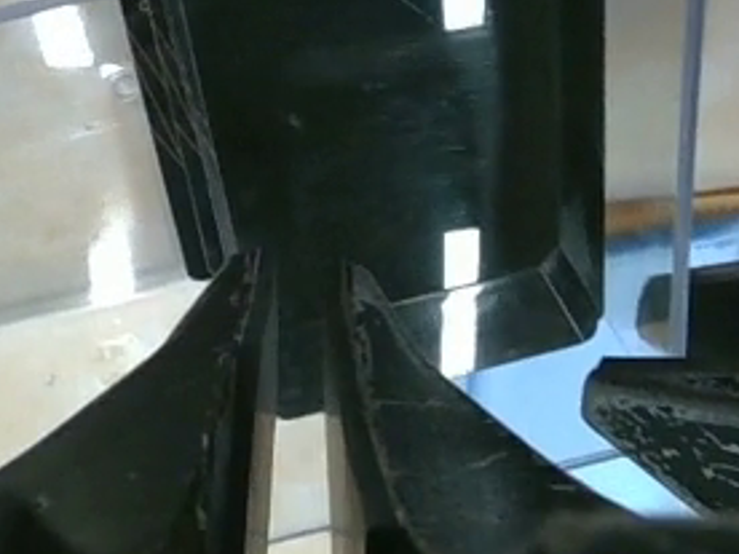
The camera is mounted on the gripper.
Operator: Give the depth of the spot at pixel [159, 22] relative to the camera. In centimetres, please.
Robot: Roughly 14.3 centimetres.
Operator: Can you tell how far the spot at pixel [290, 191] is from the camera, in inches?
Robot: 6.1 inches from the camera.
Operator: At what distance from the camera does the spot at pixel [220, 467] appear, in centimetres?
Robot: It's about 8.7 centimetres away.
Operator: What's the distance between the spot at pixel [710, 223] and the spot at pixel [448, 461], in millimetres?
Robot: It comes to 165 millimetres.
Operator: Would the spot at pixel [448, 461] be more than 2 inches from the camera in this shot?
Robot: yes
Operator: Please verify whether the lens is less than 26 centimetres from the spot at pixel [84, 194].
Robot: yes
